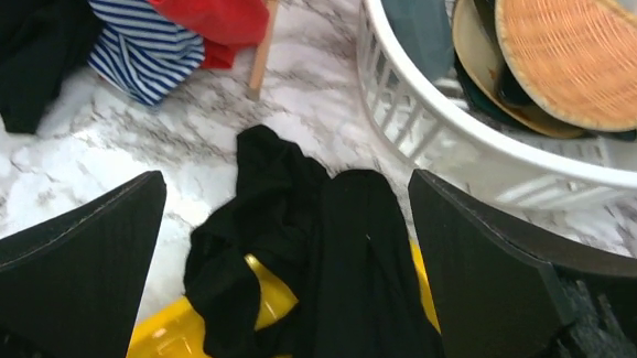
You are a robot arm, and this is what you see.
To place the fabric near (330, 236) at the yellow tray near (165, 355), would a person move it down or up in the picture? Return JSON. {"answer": "down"}
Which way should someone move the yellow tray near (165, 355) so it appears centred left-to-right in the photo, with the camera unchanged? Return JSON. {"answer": "right"}
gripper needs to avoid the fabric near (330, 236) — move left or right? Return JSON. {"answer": "left"}
